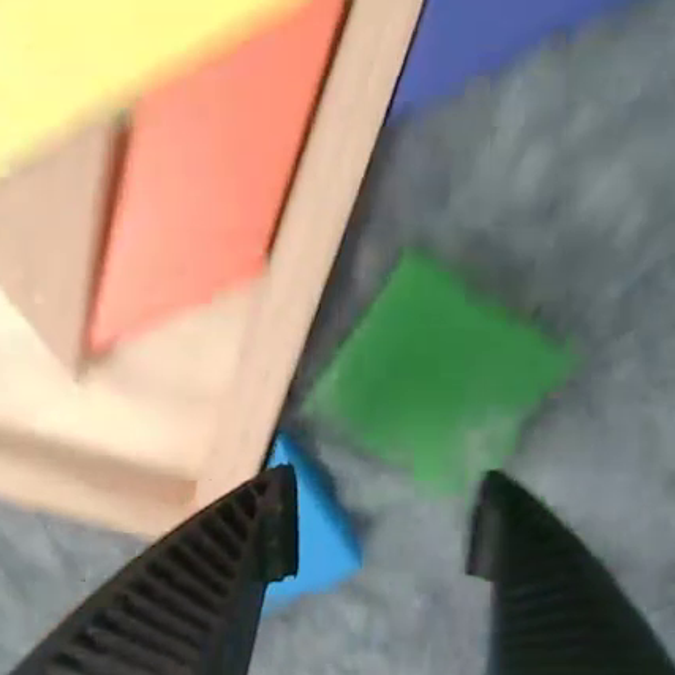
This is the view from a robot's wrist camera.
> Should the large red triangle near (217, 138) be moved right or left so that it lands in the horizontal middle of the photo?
right
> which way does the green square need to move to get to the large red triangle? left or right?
left
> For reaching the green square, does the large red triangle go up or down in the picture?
down
